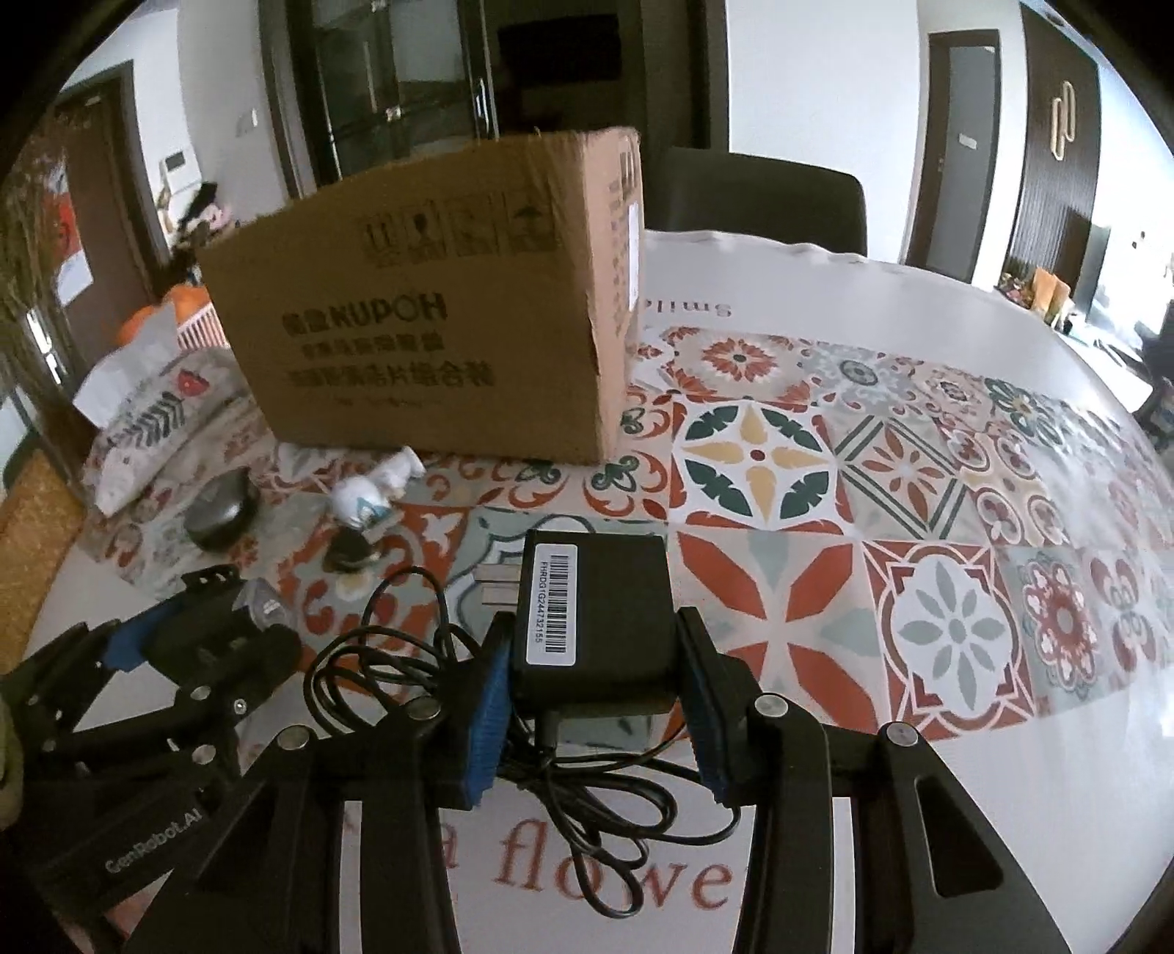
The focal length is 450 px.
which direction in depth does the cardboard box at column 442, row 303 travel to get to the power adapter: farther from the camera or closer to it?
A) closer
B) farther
A

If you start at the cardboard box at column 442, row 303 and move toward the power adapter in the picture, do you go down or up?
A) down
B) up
A

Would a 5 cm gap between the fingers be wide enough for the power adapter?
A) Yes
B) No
A

